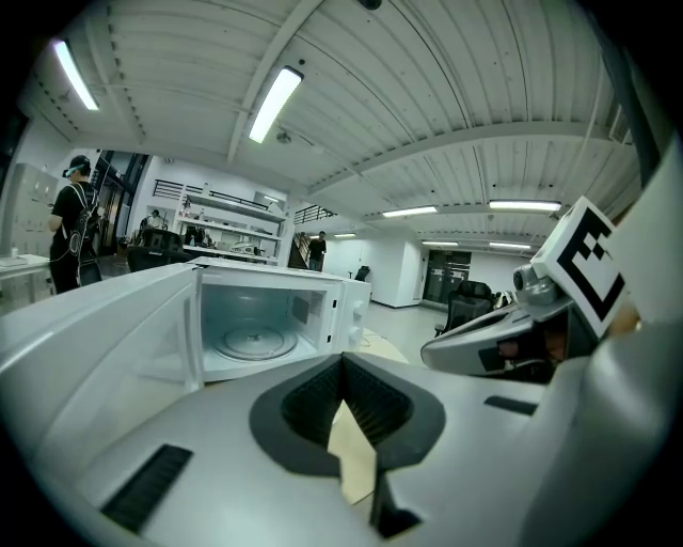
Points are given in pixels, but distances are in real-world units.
Please compute the straight-line distance between pixel column 244, row 303 and pixel column 404, row 134. Roughly is fine. Write numbers in words.
Eight feet
How far from the camera would you say pixel column 209, row 146 is? Roughly is fine. Write numbers in words.
Seven feet
Please report how much more distance separates the camera from pixel column 350, row 241 than from pixel column 244, row 303. Roughly is fine. Write numbers in words.
Eighteen feet
Pixel column 334, row 331 or pixel column 487, row 236, farther from camera?
Pixel column 487, row 236
How much extra depth does pixel column 423, row 296 have over pixel column 404, row 134? Roughly is fine. Write numbers in words.
Twelve feet
Not the pixel distance, the real one: how far is pixel column 334, row 331 from pixel column 209, row 146? Roughly is fine. Write numbers in words.
Thirteen feet
